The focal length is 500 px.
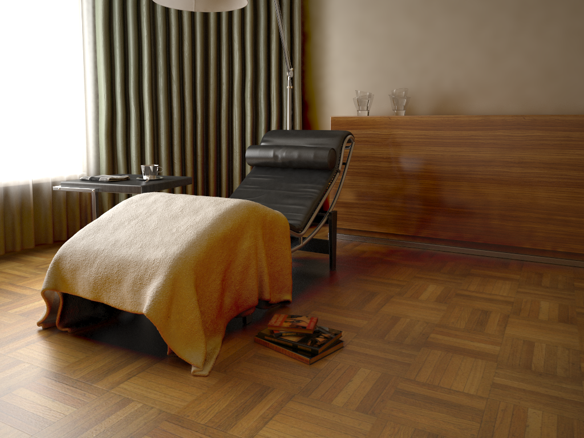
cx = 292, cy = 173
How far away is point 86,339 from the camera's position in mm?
1939

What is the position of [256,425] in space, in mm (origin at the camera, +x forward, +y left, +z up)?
(1387, 98, -694)

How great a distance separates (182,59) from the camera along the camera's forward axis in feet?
12.2

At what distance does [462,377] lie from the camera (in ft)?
5.45

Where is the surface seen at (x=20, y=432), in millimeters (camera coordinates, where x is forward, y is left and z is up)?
(1354, 729, -694)

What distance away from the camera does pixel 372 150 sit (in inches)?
138

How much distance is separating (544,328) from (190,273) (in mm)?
1451

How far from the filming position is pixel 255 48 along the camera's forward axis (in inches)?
155

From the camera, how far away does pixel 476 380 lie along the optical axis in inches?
64.6

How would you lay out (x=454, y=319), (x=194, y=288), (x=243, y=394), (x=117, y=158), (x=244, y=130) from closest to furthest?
1. (x=243, y=394)
2. (x=194, y=288)
3. (x=454, y=319)
4. (x=117, y=158)
5. (x=244, y=130)

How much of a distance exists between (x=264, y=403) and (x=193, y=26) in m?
2.98

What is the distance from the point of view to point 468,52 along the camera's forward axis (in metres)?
3.58

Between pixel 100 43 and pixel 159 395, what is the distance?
2.72m

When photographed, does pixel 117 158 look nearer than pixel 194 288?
No

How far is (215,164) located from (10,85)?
1482 mm

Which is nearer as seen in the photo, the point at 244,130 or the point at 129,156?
the point at 129,156

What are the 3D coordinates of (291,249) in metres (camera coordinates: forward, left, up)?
(2.48, 0.00, -0.37)

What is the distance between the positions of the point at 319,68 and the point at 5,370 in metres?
3.11

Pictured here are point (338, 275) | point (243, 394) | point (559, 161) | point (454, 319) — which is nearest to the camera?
point (243, 394)

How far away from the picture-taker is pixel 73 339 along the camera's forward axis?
6.38 feet

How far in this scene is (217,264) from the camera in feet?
6.19

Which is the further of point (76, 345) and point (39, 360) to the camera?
point (76, 345)

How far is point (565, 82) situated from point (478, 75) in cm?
55
